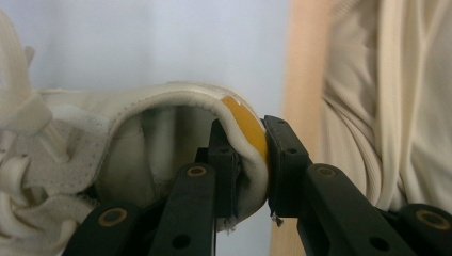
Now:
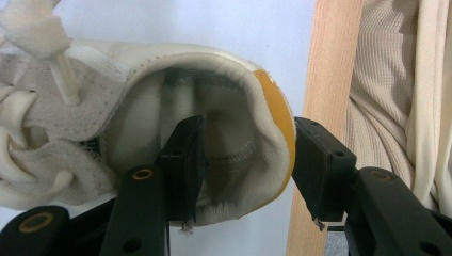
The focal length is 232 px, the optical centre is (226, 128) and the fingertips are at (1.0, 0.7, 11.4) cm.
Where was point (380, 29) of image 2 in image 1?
[347, 42]
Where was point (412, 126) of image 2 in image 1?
[378, 126]
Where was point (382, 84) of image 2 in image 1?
[351, 90]
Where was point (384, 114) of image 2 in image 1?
[354, 115]
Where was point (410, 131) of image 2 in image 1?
[377, 131]
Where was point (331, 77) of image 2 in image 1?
[304, 79]
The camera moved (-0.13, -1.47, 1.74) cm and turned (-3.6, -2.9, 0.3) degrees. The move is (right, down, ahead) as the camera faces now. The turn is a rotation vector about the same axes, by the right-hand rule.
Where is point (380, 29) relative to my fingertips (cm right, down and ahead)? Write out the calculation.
Same point in image 1: (347, 42)
Lens distortion: small, but the parallax is too slight for a reliable depth
Depth by eye ≈ 19.8 cm
Right of the camera ≈ 13.3 cm
Down from the camera ≈ -8.5 cm
From the fingertips = (right, down, depth) − fingertips = (13.3, -8.5, 19.8) − (1.0, 0.7, 11.4) = (12.3, -9.2, 8.4) cm
Would the fingertips close on that exact spot? no
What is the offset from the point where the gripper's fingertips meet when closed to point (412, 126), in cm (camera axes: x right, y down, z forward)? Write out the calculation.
Same point in image 1: (378, 126)
Lens distortion: small
With the camera's turn undone = (378, 126) rotated by (3.6, 2.9, -0.3) degrees = (396, 110)
Shift in x = 396 − 412 = -16 px
Pixels from centre = 396 − 226 = 170 px
Depth = (focal length × move right − pixels from centre × move ahead) ÷ shift = (232 × (-0.13) − 170 × 1.74) ÷ (-16) = (-30.16 − 295.8) ÷ (-16) = -325.96 ÷ (-16) = 20.4 cm
Right of the camera = (x − centre x) × depth ÷ focal length = (412 − 226) × 20.4 ÷ 232 = 16.4 cm
Down from the camera = (y − centre y) × depth ÷ focal length = (126 − 128) × 20.4 ÷ 232 = -0.2 cm
From the fingertips = (right, down, depth) − fingertips = (16.4, -0.2, 20.4) − (1.0, 0.7, 11.4) = (15.4, -0.9, 9.0) cm
Would the fingertips close on that exact spot? no
